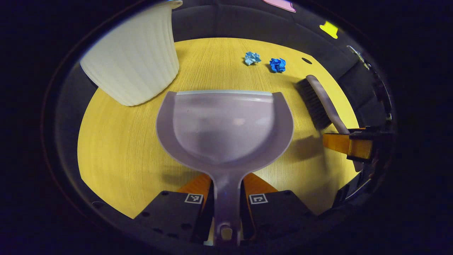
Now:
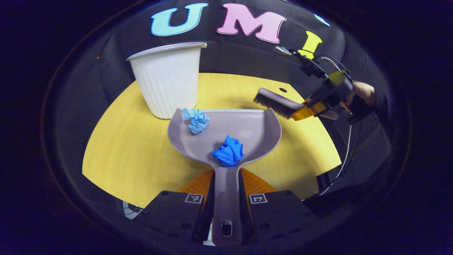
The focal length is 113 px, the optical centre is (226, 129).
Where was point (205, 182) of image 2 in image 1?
on the gripper
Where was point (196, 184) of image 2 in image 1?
on the gripper
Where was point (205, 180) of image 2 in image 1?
on the gripper
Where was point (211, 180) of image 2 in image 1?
on the gripper
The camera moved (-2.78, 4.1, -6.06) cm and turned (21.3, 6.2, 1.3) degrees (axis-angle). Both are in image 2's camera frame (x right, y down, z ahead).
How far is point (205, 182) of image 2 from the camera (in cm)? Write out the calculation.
In image 1: it moves with the camera, so can't triangulate
Depth ≈ 9.9 cm
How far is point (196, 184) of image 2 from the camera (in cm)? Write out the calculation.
In image 1: it moves with the camera, so can't triangulate
Depth ≈ 9.4 cm
